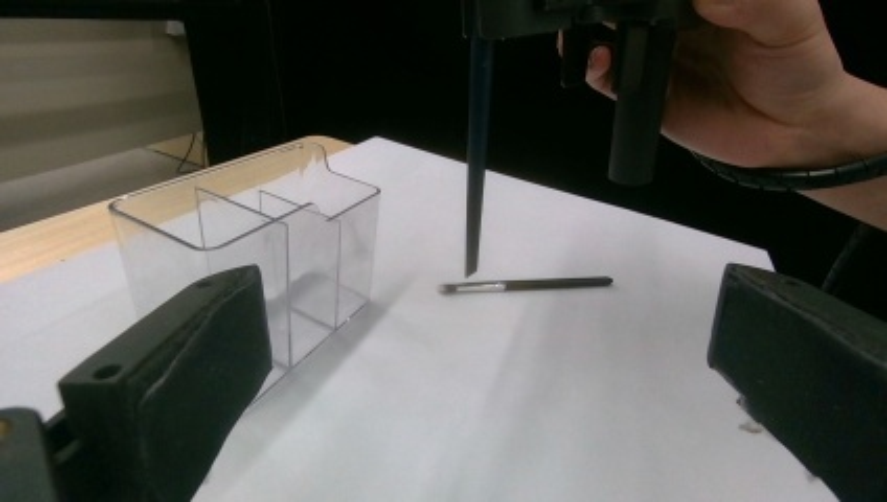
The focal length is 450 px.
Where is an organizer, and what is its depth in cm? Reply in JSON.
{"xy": [300, 235], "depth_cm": 21.6}
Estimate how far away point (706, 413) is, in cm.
27.7
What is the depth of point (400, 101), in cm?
92.7
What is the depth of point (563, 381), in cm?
28.1
